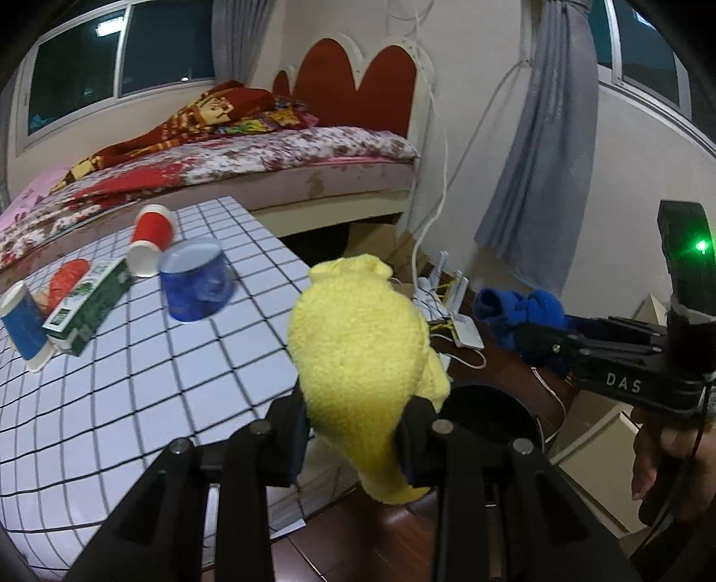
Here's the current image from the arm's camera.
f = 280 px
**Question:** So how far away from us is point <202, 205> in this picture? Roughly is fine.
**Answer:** Approximately 47 centimetres.

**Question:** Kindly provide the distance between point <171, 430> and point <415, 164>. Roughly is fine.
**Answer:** Approximately 104 centimetres.

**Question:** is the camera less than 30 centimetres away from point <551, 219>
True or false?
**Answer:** False.

